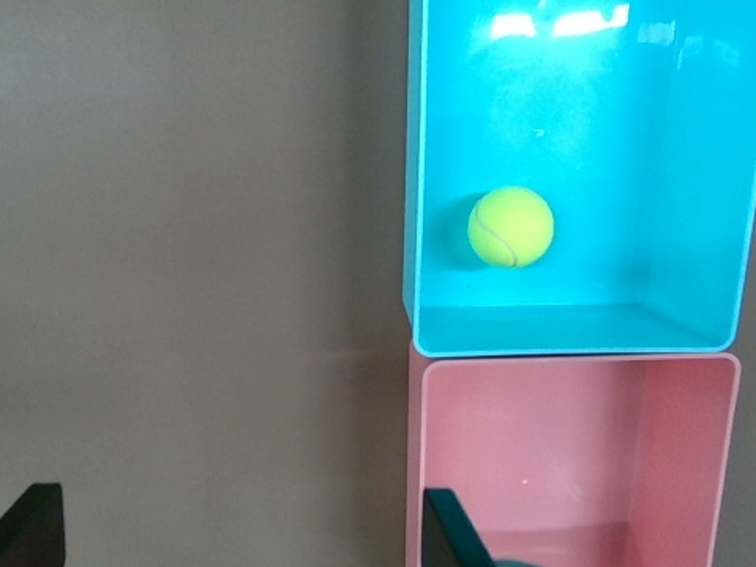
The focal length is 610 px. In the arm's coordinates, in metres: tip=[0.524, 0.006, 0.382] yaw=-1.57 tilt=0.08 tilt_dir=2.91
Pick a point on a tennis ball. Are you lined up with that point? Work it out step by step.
Tennis ball: pixel (510, 229)
Spot straight below the gripper: (279, 261)
Offset right in the picture ≈ 0.180 m
Offset up in the picture ≈ 0.032 m
Picture right, in the arm's axes = (cos(yaw), sin(yaw)) = (cos(-1.57), sin(-1.57)) = (0.001, -1.000)
Picture up, in the arm's axes = (-sin(yaw), cos(yaw)) = (1.000, 0.001)
Move = offset right × picture right + offset up × picture up = 0.180 × (0.001, -1.000) + 0.032 × (1.000, 0.001) = (0.032, -0.180) m
Target = tip + move = (0.524, 0.006) + (0.032, -0.180) = (0.556, -0.174) m
Length of the move = √(0.032² + (-0.180)²) = 0.183 m
Lined up (within 0.02 m)? 0.183 ≥ 0.02, so no
